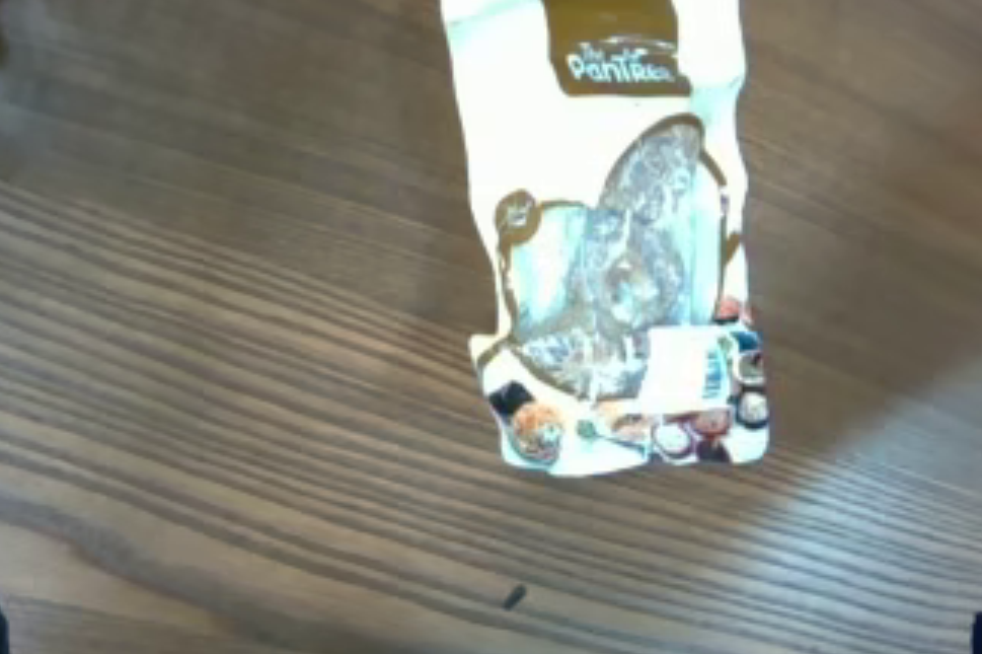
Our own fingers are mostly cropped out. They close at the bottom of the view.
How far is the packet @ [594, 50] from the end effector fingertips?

I estimate 36.4cm.

